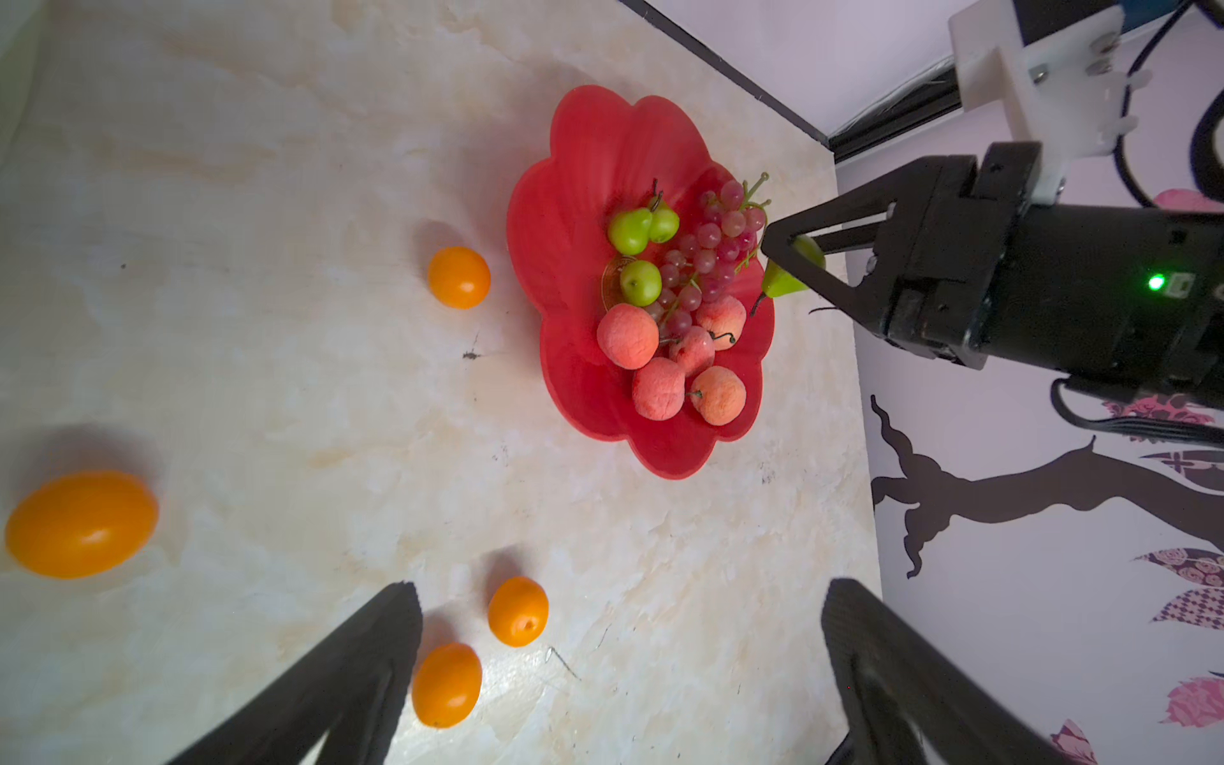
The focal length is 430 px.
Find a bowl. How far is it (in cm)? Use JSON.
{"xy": [618, 145], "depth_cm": 30.5}
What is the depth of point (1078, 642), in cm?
50.7
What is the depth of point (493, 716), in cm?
24.2
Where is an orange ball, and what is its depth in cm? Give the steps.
Location: (461, 277)
Endpoints: (428, 277), (490, 277)
Size in the image = 490 - 428 = 62 px
Real size ≈ 3.2 cm
Depth = focal length × real size / size in the image = 430 × 3.2 / 62 = 22.2 cm
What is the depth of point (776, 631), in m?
0.425
